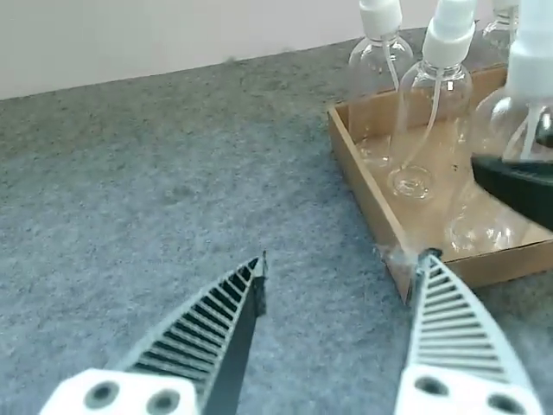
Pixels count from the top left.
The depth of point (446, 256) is 24.5 cm.
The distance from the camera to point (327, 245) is 26.4 cm.
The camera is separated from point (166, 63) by 44.1 cm.
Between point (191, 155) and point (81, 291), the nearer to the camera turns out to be point (81, 291).
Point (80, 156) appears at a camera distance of 36.7 cm.
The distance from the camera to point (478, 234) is 23.8 cm.
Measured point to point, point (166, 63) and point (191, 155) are 15.8 cm apart.
